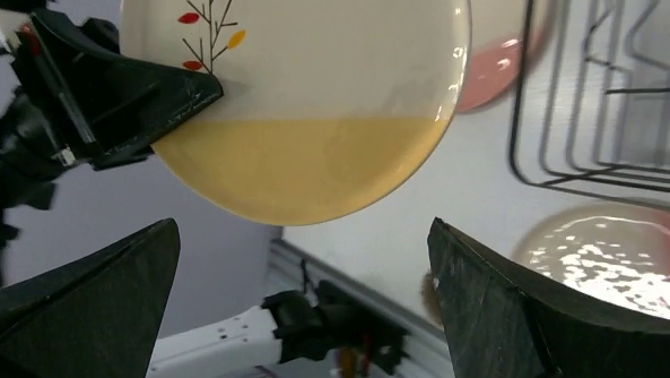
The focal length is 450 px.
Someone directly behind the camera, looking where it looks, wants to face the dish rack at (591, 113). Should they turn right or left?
right
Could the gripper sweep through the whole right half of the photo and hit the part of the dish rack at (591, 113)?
yes
